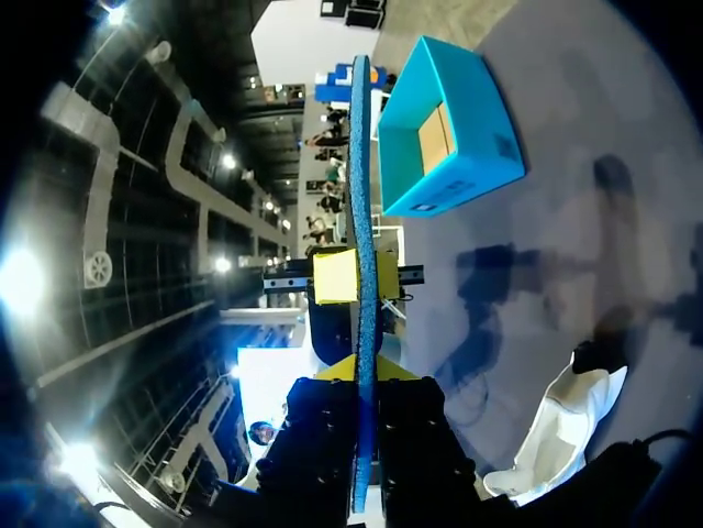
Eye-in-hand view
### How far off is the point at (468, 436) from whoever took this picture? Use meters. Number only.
0.42

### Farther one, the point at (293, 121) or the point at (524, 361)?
point at (293, 121)

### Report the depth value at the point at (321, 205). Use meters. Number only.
6.30

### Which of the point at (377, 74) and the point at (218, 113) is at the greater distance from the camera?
point at (218, 113)

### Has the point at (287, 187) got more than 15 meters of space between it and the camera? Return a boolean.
false

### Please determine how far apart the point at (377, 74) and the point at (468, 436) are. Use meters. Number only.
3.95

